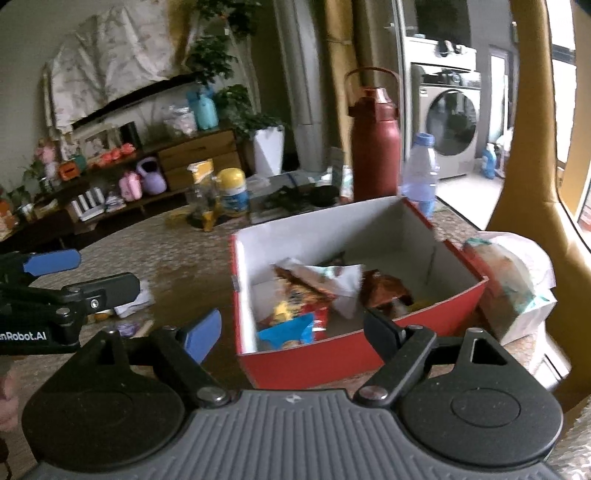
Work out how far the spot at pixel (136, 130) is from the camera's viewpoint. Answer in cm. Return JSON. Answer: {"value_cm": 160.9}
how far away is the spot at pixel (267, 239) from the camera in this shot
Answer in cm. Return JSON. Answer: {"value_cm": 40.8}
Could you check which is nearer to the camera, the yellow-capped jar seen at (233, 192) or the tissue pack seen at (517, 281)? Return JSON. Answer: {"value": "tissue pack"}
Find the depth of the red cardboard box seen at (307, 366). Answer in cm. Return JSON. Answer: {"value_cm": 25.3}
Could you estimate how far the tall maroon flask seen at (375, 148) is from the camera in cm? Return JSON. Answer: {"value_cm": 45.2}
